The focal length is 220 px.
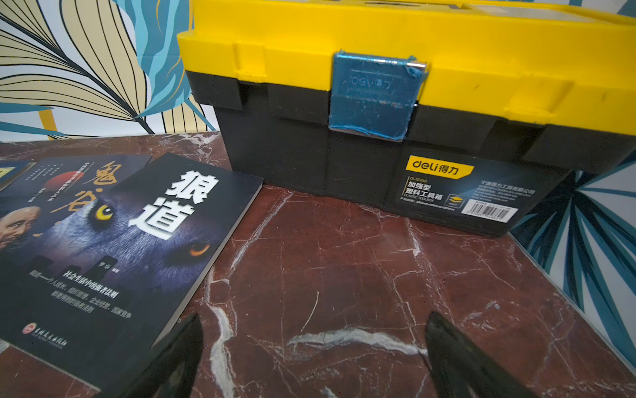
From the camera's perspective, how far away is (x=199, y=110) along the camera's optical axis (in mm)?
406

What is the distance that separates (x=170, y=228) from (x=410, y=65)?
25.0cm

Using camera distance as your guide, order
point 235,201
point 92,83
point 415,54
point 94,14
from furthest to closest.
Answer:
point 92,83, point 94,14, point 235,201, point 415,54

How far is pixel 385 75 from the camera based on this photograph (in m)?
0.162

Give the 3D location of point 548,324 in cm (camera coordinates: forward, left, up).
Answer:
(18.9, -20.1, -10.2)

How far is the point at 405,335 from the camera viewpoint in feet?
0.594

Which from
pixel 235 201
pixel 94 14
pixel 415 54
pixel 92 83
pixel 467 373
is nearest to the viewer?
pixel 467 373

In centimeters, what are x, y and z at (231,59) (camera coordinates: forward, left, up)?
(18.9, 6.9, 10.8)

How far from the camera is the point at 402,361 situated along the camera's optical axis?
169 mm

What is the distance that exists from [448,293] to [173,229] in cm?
27.2

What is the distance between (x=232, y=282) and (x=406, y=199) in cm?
19.5

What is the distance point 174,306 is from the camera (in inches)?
7.00

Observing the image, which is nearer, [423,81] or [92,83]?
[423,81]

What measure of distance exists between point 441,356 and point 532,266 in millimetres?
226

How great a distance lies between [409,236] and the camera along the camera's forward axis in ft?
0.813

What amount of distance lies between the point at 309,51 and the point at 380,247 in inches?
7.22

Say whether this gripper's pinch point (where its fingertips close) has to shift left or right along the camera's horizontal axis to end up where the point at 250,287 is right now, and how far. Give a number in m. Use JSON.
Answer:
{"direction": "left", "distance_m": 0.057}

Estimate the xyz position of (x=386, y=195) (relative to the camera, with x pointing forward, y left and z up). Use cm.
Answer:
(25.1, -8.3, 0.0)

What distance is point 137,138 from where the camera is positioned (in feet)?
1.210

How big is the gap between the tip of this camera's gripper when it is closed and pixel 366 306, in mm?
118

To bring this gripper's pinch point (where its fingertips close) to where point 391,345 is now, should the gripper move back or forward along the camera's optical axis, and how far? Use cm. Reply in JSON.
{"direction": "forward", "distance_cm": 8.1}

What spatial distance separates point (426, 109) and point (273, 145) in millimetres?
152

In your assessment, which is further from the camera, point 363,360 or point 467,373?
point 363,360

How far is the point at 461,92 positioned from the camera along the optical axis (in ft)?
0.512

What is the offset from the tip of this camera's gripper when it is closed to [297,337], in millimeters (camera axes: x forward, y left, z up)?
(83, 13, -54)

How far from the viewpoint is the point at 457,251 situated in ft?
0.776

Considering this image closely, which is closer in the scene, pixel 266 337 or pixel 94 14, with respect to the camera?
pixel 266 337
